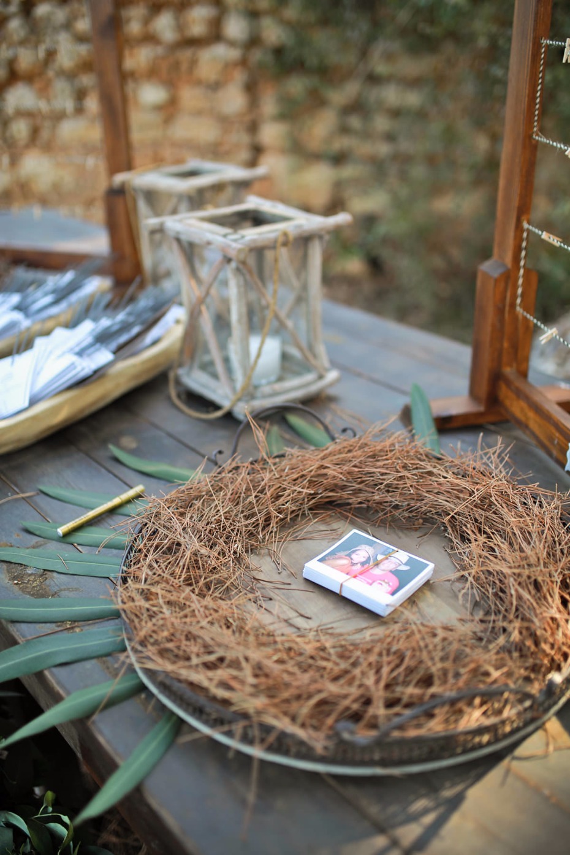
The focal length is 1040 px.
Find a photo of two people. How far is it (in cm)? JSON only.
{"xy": [374, 562], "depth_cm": 93.2}
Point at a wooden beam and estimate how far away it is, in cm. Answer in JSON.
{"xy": [488, 331], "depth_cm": 119.2}
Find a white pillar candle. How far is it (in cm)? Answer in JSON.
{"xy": [266, 359], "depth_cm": 125.4}
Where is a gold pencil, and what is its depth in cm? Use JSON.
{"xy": [102, 510], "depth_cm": 106.6}
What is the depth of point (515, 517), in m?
0.958
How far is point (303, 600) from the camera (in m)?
0.919
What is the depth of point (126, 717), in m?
0.850
